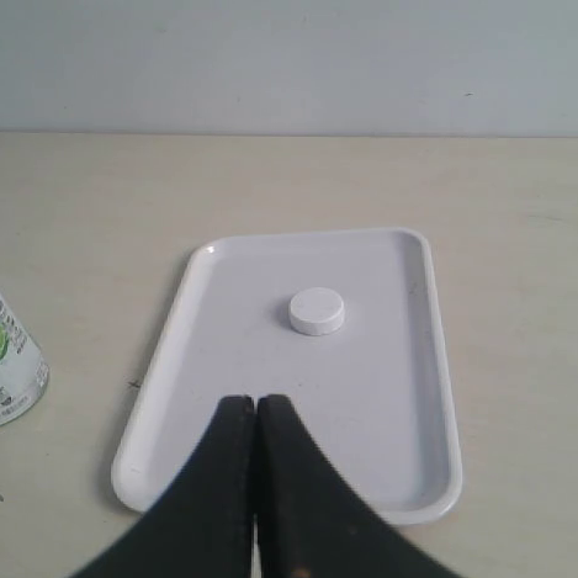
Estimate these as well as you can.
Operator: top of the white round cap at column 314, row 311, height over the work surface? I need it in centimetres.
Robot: About 1.7 cm
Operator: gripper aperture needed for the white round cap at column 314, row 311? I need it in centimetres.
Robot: About 3.9 cm
